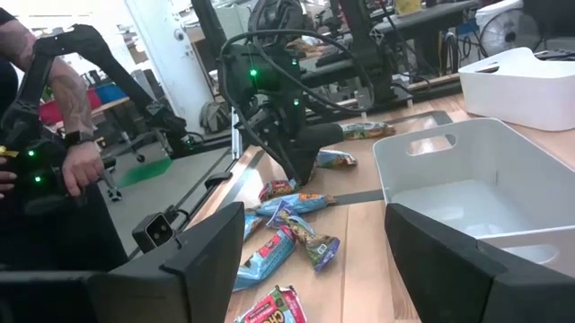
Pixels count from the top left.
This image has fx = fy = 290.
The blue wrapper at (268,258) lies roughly 23.2 centimetres from the fingertips.
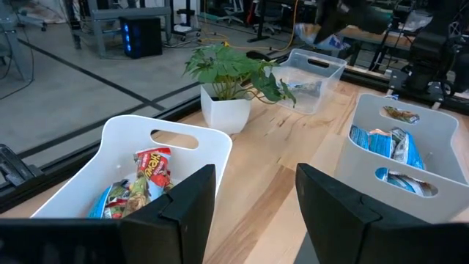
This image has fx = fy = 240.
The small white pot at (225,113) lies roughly 26.6 centimetres from the fingertips.
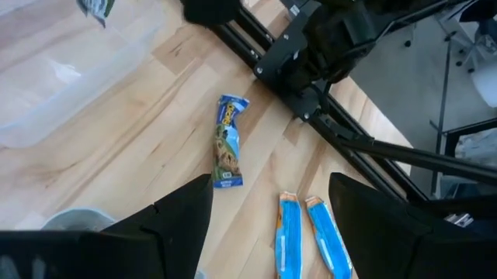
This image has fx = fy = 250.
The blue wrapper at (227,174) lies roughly 20.9 centimetres from the fingertips.
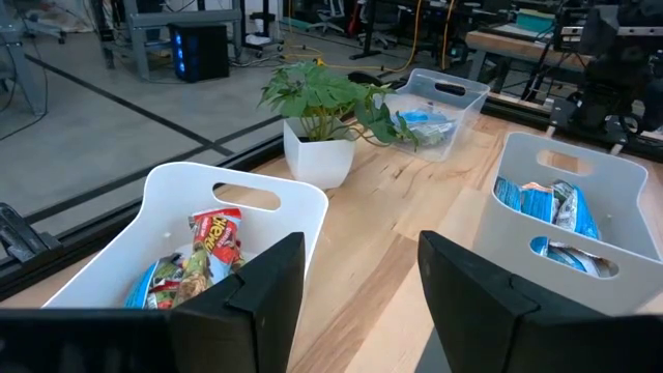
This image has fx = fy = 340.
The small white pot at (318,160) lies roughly 26.7 centimetres from the fingertips.
